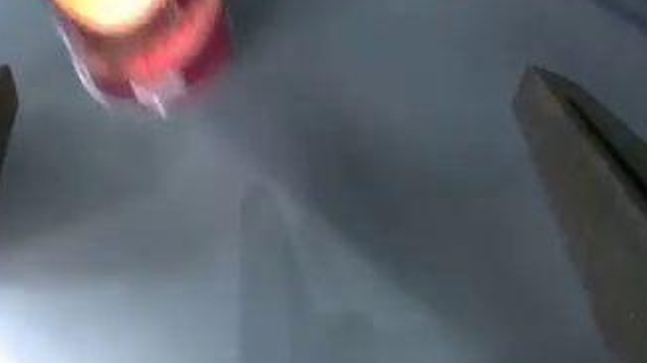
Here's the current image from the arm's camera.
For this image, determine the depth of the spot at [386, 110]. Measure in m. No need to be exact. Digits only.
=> 0.28
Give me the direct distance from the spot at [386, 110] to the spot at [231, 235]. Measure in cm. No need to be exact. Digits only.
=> 8
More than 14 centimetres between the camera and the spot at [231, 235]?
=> Yes.
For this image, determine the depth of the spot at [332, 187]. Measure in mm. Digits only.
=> 263
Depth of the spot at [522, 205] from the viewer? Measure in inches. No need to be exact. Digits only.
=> 11
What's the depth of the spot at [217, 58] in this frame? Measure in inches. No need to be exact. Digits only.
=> 10
